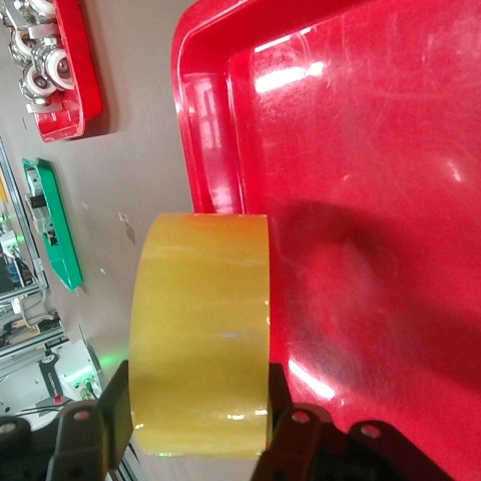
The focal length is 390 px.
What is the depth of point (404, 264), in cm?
18.0
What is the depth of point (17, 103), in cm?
101.5
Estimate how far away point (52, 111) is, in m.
0.612
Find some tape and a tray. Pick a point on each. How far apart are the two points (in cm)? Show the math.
Tape: pixel (199, 321), depth ~ 12.7 cm
Tray: pixel (388, 200), depth ~ 17.7 cm
Gap in the image plane ~ 9.4 cm
Depth gap = 17.7 - 12.7 = 5.0 cm
Total distance = sqrt(gap in the image plane**2 + depth gap**2) = sqrt(9.4**2 + 5.0**2) = 10.6 cm
